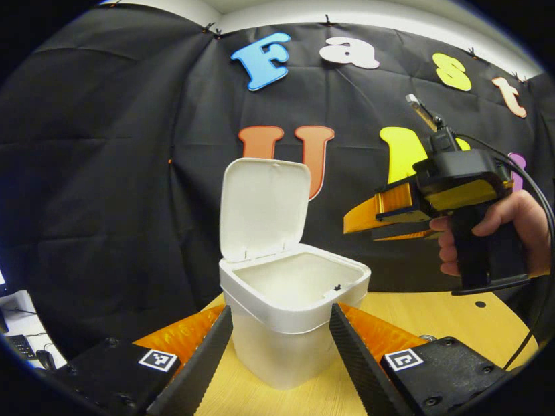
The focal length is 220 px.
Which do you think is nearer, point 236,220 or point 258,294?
point 258,294

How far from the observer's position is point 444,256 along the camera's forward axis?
6.40 inches

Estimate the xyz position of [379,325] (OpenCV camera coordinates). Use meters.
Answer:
(0.059, 0.077, 0.097)

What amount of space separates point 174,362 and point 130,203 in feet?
2.24

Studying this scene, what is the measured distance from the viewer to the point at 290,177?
375mm

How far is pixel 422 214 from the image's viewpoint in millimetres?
140

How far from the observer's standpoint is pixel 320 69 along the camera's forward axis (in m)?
0.60

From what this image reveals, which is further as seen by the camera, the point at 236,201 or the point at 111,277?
the point at 111,277

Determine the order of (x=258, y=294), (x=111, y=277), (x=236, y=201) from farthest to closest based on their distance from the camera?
(x=111, y=277)
(x=236, y=201)
(x=258, y=294)

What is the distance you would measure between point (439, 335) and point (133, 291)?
0.99 metres

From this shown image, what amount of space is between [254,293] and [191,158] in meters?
0.62

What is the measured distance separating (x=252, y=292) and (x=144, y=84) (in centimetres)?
81.6

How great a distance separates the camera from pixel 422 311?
50.2cm

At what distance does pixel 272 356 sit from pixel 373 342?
0.22 metres

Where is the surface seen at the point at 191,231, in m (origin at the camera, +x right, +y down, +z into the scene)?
(-0.312, 0.091, 0.730)

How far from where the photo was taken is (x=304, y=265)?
41.3 centimetres

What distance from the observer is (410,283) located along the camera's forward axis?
0.60 m

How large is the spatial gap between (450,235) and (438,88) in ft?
2.55

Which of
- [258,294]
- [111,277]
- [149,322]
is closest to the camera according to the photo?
[258,294]

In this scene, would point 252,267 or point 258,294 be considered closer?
point 258,294

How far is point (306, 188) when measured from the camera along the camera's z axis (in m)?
0.41

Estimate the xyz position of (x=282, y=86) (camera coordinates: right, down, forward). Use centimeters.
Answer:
(1.4, -48.8, 64.3)

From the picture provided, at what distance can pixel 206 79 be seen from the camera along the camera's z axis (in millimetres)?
667
